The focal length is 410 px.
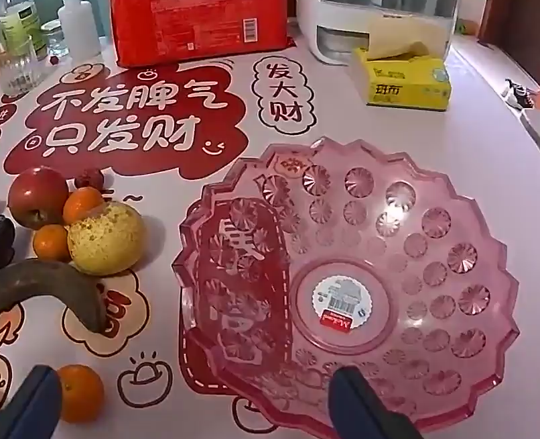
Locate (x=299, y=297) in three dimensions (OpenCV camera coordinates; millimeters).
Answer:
(26, 66, 350)

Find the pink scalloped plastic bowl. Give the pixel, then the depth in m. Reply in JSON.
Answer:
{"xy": [449, 207], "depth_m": 0.358}

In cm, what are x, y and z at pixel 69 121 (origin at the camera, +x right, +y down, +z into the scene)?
(-27.6, -14.5, 51.6)

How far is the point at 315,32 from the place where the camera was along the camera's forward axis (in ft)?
1.95

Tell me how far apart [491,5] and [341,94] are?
2980mm

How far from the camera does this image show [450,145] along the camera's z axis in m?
0.52

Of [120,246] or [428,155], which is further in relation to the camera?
[428,155]

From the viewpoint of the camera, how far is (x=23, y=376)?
0.28 metres

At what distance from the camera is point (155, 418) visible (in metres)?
0.27

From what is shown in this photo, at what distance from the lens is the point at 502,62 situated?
100.57 inches

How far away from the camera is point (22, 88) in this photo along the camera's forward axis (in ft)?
1.89

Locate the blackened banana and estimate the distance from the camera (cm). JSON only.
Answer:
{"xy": [47, 290], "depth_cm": 31.8}

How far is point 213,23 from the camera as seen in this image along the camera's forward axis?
0.59 meters

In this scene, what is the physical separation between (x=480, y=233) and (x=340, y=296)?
0.461 ft

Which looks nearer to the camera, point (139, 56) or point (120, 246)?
point (120, 246)

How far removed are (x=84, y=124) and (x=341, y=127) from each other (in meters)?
0.34

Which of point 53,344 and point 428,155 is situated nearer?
point 53,344

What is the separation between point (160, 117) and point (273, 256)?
272 mm

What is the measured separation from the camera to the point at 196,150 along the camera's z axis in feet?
1.56
